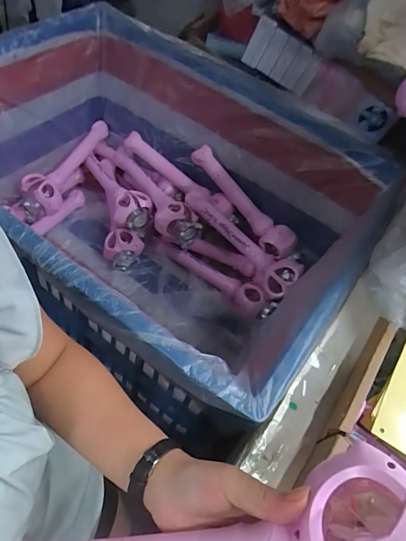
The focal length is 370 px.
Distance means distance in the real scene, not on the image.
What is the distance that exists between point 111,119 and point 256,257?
54.8 centimetres

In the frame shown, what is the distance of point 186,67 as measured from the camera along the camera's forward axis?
83.4 cm

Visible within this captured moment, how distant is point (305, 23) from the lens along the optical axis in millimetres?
739

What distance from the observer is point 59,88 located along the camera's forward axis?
843 mm

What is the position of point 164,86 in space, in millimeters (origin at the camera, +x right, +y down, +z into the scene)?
(-90, -401, 875)

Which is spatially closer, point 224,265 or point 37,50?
point 37,50

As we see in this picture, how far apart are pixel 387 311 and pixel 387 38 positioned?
1.496 ft

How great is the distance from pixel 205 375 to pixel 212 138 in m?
0.64

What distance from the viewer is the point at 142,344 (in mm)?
432

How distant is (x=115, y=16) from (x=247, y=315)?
2.396ft

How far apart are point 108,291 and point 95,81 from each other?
2.340 ft

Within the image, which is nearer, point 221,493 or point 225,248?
point 221,493

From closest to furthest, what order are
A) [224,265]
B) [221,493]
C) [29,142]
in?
1. [221,493]
2. [29,142]
3. [224,265]

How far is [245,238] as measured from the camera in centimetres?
91.4

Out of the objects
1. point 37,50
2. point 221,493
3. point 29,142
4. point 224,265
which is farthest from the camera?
point 224,265

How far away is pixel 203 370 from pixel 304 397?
132 millimetres

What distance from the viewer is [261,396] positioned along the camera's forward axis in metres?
0.42

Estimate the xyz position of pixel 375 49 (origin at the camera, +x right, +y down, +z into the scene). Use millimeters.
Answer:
(272, -349, 677)

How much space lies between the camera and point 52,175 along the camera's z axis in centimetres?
93.5

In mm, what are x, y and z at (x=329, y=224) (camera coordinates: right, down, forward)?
(282, -99, 903)

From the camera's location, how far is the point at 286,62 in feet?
2.67

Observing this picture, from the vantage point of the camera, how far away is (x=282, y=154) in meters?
0.86

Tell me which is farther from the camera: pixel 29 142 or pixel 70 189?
pixel 70 189
